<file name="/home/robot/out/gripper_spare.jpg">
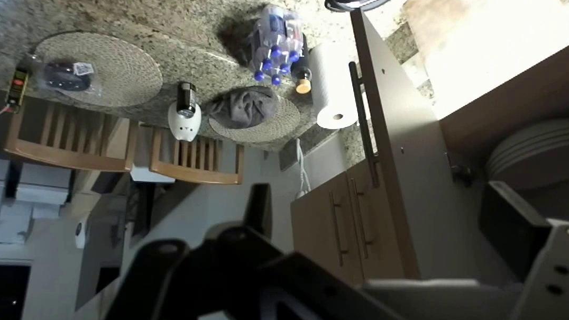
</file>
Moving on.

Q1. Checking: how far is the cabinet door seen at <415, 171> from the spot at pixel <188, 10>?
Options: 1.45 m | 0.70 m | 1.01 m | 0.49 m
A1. 1.01 m

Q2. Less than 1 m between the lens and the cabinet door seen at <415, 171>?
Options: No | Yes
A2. Yes

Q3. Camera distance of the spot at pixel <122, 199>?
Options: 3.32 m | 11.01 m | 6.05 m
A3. 3.32 m

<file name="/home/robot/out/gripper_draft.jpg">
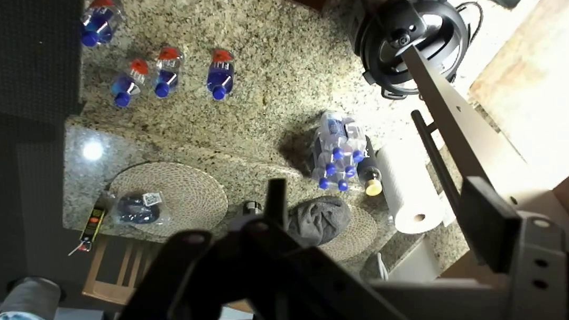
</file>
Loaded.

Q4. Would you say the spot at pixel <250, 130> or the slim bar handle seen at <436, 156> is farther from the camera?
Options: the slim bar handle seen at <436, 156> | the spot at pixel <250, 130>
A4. the spot at pixel <250, 130>

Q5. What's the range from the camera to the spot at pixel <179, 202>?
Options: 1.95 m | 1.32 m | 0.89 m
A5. 1.32 m

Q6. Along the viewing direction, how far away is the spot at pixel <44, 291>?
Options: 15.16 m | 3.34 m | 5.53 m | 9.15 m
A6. 3.34 m

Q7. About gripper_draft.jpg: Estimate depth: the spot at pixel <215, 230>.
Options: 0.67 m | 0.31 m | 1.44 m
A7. 1.44 m

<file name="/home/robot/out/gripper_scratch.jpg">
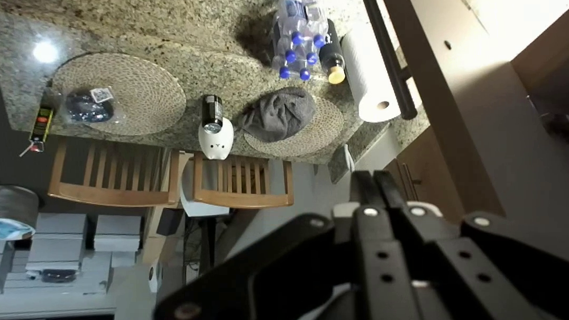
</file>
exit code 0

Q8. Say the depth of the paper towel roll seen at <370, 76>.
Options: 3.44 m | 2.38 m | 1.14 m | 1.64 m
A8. 1.14 m

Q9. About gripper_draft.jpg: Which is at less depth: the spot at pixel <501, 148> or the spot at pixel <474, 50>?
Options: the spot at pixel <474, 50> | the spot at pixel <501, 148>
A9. the spot at pixel <501, 148>

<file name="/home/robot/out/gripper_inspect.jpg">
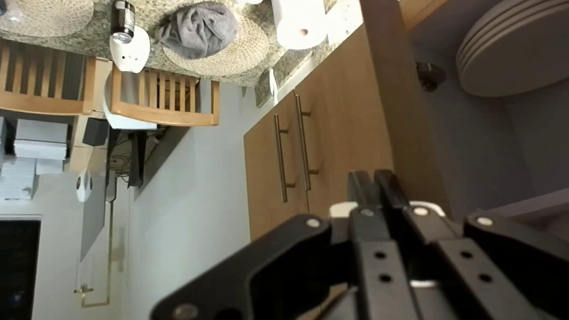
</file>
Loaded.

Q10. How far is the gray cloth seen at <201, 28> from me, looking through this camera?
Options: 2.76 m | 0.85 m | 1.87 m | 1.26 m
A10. 1.26 m

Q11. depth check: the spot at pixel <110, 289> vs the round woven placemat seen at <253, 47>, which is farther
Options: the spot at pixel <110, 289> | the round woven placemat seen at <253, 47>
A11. the spot at pixel <110, 289>

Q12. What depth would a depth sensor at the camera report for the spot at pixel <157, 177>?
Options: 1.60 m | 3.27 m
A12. 3.27 m

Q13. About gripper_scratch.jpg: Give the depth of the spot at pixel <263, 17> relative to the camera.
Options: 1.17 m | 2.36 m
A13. 1.17 m

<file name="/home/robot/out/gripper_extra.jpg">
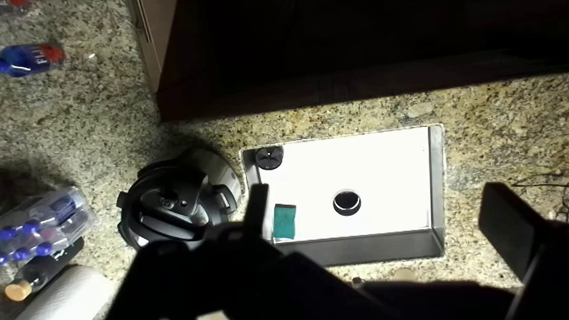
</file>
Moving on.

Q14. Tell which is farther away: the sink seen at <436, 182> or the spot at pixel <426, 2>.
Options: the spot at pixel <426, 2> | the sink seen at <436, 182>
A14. the spot at pixel <426, 2>

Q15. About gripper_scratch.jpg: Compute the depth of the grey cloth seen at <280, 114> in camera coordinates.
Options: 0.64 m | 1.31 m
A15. 1.31 m

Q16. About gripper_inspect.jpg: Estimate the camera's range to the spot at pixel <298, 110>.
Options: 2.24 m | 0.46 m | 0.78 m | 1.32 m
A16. 0.78 m

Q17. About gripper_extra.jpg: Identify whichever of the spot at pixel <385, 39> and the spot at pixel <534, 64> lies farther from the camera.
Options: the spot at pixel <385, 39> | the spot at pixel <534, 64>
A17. the spot at pixel <385, 39>

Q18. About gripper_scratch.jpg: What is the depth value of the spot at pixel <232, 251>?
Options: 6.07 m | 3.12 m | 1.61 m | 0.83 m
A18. 3.12 m

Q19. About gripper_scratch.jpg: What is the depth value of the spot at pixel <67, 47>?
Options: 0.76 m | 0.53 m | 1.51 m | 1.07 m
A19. 1.07 m

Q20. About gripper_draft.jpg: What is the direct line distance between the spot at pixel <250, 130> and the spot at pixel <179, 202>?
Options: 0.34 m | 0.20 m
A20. 0.34 m

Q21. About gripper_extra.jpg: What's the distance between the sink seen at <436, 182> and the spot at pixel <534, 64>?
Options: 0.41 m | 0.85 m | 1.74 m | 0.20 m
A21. 0.41 m

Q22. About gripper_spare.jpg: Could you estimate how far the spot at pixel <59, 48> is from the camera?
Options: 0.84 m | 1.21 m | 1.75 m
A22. 1.21 m

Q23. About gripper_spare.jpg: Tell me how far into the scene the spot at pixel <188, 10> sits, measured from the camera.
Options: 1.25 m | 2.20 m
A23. 1.25 m

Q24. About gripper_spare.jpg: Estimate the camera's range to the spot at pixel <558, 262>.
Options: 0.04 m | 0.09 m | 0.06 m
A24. 0.09 m

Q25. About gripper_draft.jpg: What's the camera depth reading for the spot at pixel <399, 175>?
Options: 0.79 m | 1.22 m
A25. 1.22 m

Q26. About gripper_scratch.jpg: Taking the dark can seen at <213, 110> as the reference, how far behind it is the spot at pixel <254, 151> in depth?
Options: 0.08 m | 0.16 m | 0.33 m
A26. 0.33 m

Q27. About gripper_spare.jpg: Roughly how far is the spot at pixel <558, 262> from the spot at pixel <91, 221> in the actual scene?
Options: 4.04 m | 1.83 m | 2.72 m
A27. 4.04 m

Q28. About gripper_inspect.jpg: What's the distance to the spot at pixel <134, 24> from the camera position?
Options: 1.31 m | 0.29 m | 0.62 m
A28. 1.31 m

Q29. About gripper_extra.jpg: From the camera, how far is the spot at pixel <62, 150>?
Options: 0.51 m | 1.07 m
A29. 1.07 m

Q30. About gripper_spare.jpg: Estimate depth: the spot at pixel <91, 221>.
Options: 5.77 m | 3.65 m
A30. 3.65 m

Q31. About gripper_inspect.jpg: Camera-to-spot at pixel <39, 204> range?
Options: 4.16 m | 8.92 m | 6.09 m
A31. 4.16 m

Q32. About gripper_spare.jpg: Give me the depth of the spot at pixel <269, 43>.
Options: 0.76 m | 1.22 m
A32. 1.22 m

